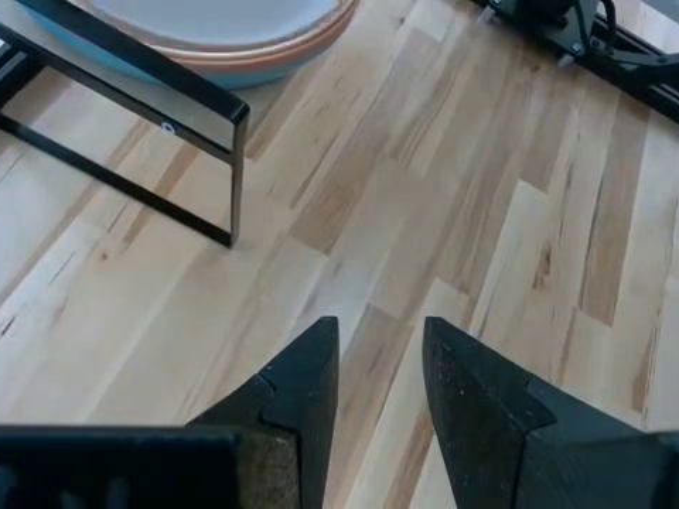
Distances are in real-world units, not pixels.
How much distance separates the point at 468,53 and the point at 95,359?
0.470 m

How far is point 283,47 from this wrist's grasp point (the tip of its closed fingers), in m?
0.158

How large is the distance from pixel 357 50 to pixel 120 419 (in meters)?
0.392

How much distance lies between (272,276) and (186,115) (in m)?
0.162

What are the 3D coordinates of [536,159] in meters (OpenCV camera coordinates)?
(0.206, -0.099, 0.474)

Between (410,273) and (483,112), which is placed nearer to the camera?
(410,273)

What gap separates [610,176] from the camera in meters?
0.493

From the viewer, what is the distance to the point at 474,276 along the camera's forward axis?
405 mm

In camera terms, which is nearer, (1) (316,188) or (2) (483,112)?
(1) (316,188)

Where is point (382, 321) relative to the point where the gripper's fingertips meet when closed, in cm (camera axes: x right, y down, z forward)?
(2.3, 3.4, 25.9)

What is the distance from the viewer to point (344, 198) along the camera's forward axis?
400mm

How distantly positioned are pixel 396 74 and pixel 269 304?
27.5cm

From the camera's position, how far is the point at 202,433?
0.114 feet

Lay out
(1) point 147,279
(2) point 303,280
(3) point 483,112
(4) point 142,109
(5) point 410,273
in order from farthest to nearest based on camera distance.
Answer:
(3) point 483,112, (5) point 410,273, (2) point 303,280, (1) point 147,279, (4) point 142,109

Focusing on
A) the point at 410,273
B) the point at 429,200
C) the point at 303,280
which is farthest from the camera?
the point at 429,200

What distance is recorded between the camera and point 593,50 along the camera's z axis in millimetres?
529

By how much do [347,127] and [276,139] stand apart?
0.069m

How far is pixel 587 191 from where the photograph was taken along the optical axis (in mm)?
476

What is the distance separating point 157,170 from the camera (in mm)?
365

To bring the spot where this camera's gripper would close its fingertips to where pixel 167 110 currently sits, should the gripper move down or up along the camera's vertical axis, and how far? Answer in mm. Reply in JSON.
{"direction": "up", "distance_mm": 89}

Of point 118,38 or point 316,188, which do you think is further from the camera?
point 316,188

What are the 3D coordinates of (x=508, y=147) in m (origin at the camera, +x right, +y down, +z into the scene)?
(0.174, -0.110, 0.470)

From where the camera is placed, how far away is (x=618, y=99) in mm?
543

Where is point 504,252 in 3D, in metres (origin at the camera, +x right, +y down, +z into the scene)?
(0.152, -0.002, 0.421)

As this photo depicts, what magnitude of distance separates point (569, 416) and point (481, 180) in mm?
410

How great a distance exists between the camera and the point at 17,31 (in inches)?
8.56

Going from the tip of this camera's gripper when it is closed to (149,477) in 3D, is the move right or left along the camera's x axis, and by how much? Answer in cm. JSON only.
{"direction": "left", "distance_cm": 2.6}
